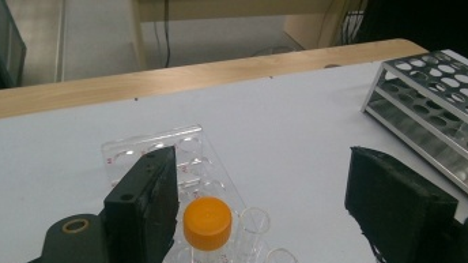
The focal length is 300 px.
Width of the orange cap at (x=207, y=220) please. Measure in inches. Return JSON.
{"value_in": 0.8}

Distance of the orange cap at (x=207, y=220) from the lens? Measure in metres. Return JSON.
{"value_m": 0.123}

